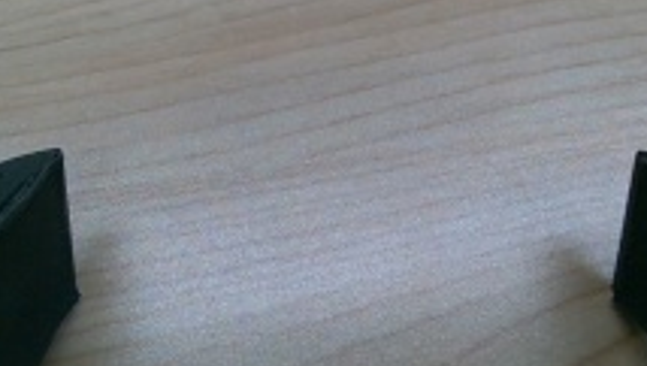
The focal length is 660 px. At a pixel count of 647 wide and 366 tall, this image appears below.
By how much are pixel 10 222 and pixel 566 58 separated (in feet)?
0.355

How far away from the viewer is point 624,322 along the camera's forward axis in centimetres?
11.3

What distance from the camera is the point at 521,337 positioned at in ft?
0.362

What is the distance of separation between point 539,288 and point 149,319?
0.215ft

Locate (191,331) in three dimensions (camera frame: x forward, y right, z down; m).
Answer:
(0.107, -0.022, 0.024)

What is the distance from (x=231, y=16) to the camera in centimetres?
13.3

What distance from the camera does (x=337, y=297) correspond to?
0.363ft

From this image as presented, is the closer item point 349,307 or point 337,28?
point 349,307

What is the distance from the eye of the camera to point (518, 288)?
114 millimetres

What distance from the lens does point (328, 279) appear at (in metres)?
0.112

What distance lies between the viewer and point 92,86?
124mm

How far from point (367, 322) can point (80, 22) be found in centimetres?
8.2

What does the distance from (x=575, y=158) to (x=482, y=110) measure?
0.75 inches

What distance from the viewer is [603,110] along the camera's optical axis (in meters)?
0.129

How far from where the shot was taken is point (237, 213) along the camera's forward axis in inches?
4.56

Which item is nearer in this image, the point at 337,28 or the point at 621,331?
the point at 621,331

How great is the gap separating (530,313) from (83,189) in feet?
0.263

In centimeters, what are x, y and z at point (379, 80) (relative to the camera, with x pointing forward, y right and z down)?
(12.9, 1.1, -2.0)

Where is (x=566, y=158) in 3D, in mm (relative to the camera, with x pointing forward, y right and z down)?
(124, 45, -5)

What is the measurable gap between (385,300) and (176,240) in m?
0.037
